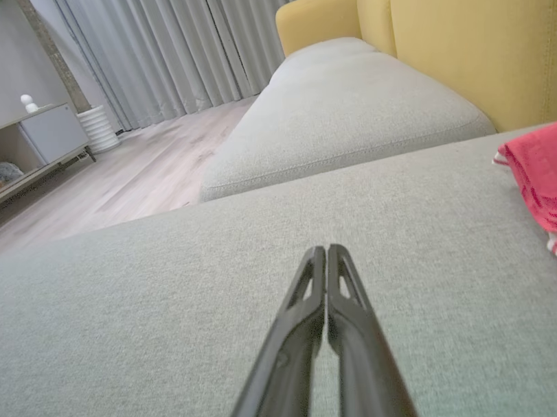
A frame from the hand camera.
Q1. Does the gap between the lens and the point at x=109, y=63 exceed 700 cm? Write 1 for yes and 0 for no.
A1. 0

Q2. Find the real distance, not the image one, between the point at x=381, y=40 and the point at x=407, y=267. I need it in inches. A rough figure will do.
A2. 64

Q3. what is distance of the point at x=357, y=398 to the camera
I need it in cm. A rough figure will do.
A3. 6

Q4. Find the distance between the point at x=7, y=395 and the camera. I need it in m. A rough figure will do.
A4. 0.24

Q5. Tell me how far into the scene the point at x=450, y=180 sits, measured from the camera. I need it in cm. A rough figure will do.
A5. 29

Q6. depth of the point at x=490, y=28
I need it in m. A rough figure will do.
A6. 0.53

